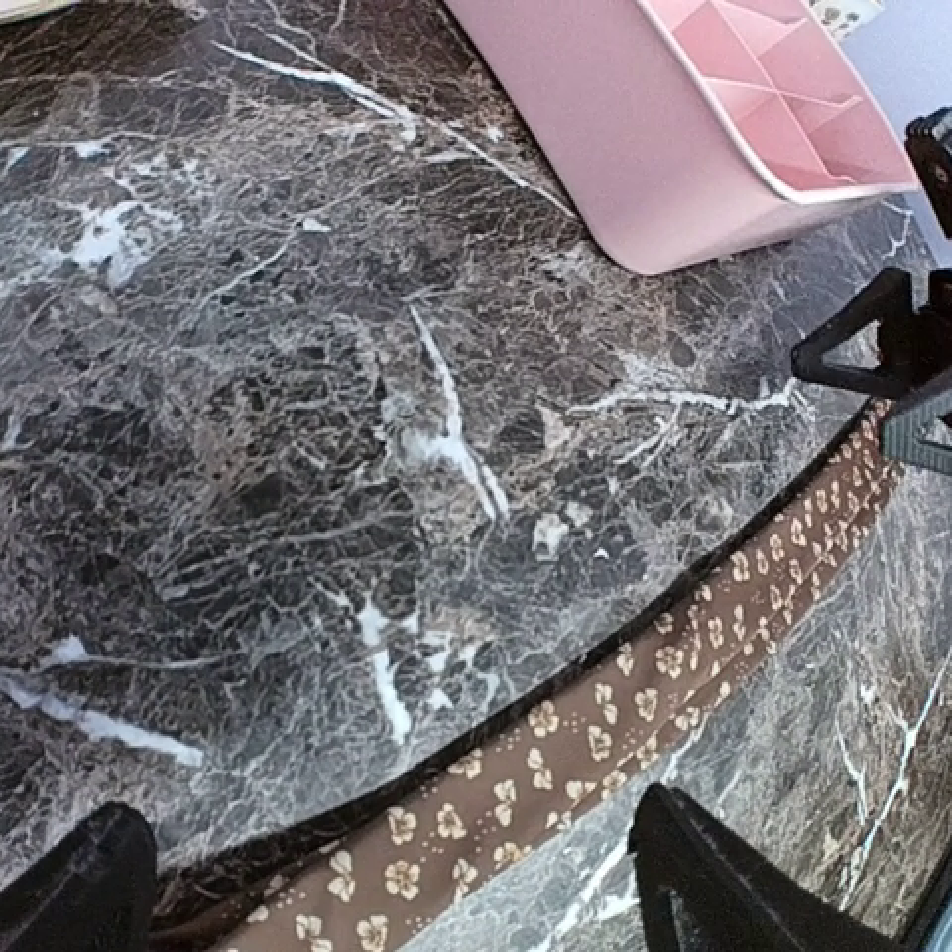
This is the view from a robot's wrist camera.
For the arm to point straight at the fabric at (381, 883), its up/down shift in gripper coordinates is 6.8 cm down.
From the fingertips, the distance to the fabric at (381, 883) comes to 7.6 cm.
